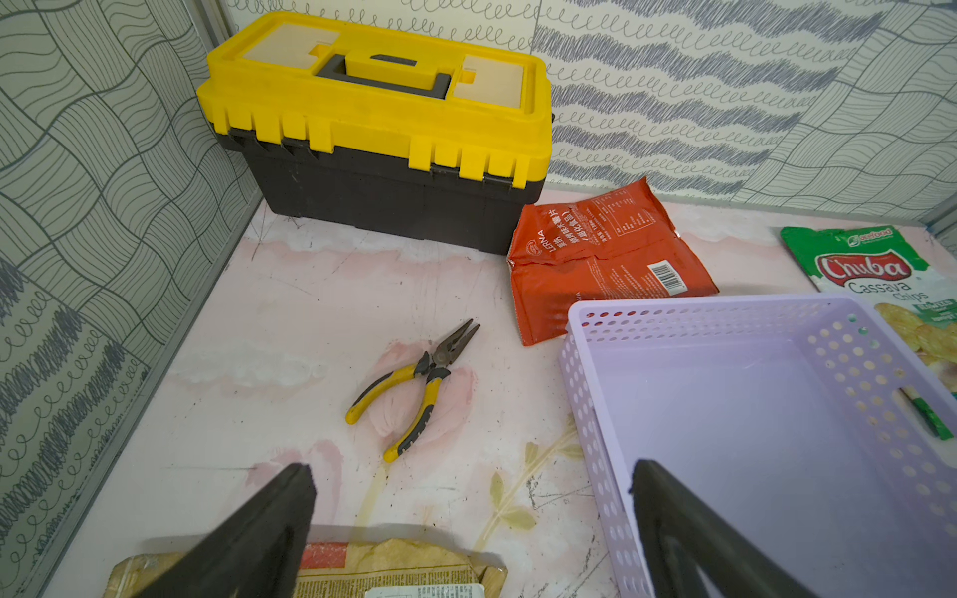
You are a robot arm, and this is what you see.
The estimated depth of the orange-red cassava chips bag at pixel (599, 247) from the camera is 18.3 in.
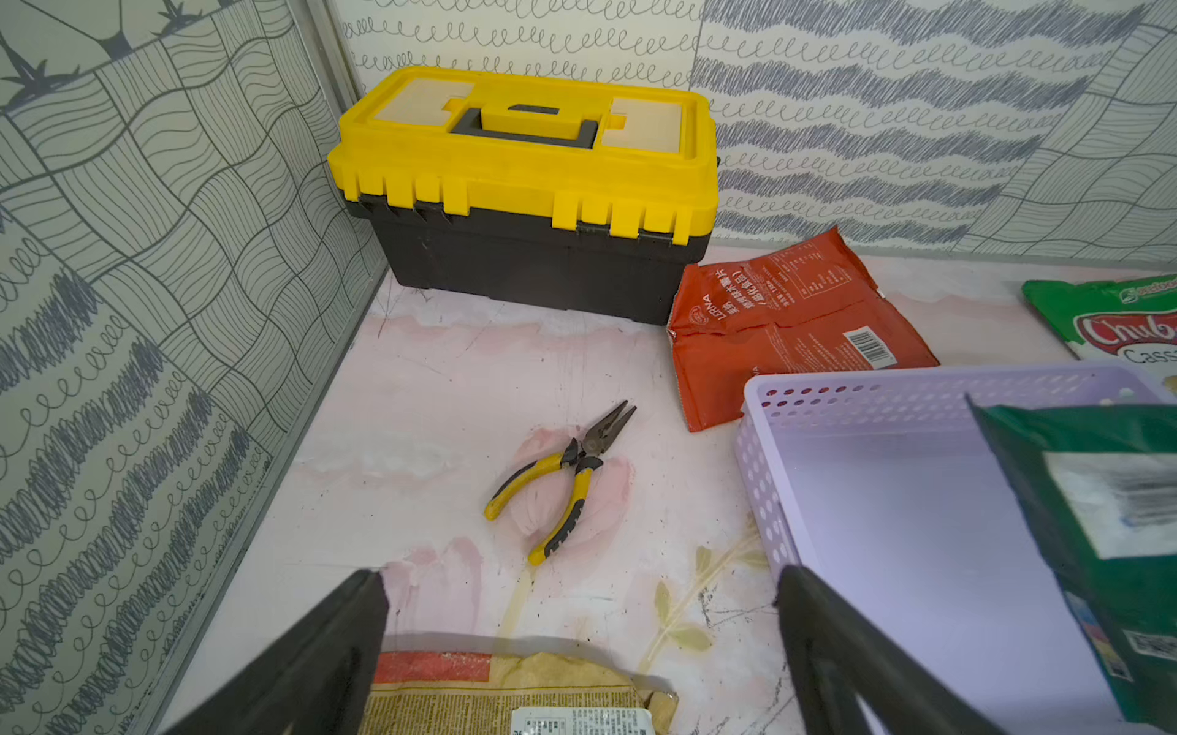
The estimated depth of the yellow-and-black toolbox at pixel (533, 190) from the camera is 14.0 in.
